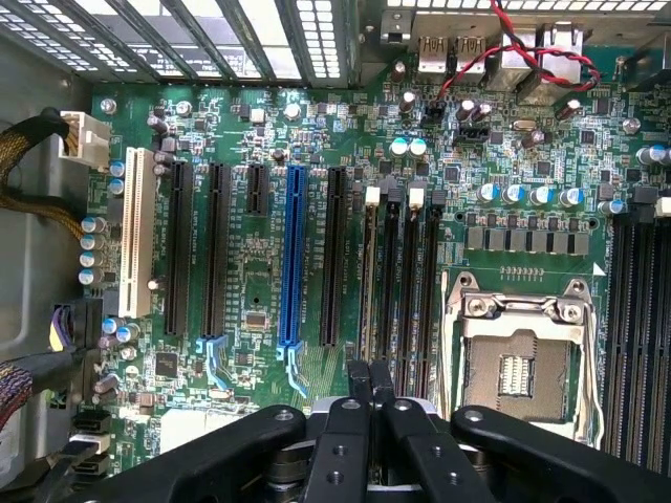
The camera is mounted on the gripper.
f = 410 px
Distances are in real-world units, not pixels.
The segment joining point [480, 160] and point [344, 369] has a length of 12.7cm.
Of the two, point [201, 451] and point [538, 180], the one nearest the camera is point [201, 451].
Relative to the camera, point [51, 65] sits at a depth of 20.0cm.
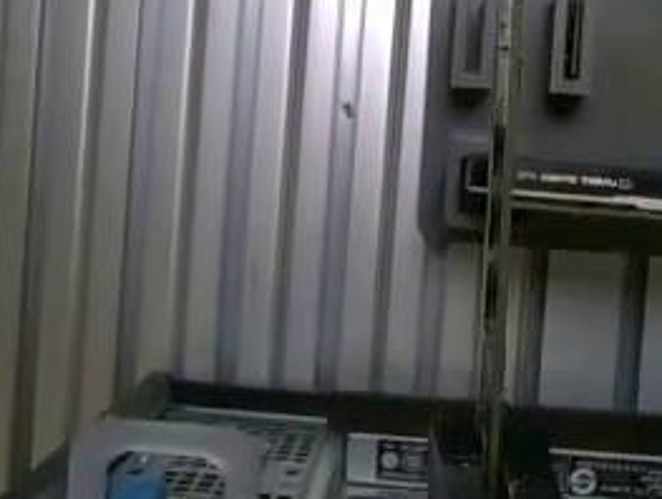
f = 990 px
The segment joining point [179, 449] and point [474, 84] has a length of 16.9cm.
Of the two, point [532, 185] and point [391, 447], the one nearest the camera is point [532, 185].
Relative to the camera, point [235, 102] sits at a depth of 39.3cm.
